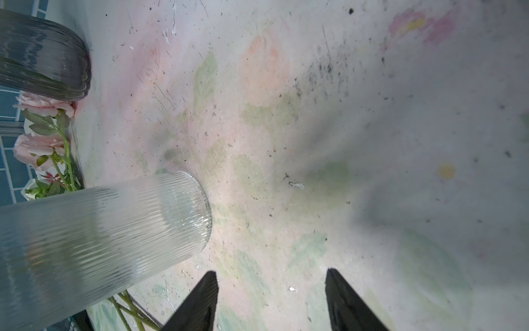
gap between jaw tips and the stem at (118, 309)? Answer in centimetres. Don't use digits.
Thirty-four centimetres
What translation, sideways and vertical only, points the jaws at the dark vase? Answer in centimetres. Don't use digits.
Left thirty-two centimetres, up ten centimetres
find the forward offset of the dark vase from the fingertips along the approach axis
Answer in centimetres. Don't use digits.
Twenty-four centimetres
